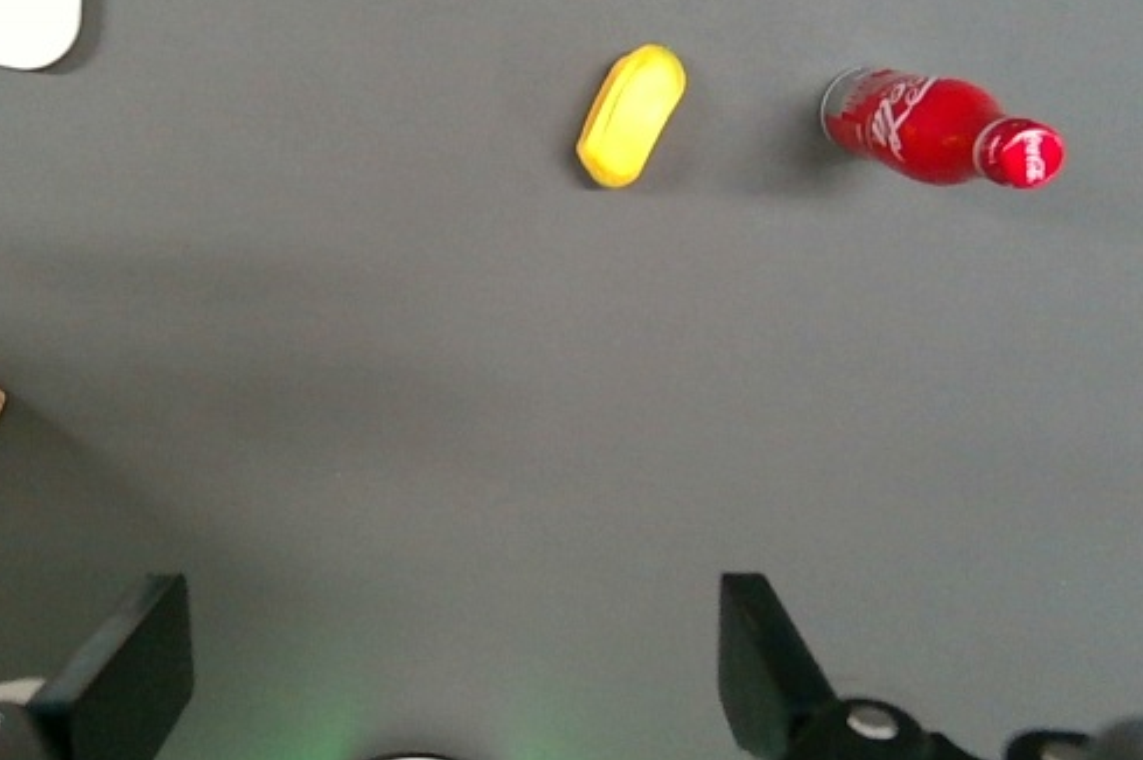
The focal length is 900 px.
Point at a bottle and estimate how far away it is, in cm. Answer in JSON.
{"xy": [934, 129], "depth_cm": 40.8}
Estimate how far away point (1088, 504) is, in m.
0.612
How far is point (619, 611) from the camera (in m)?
0.631
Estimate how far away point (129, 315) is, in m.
0.566
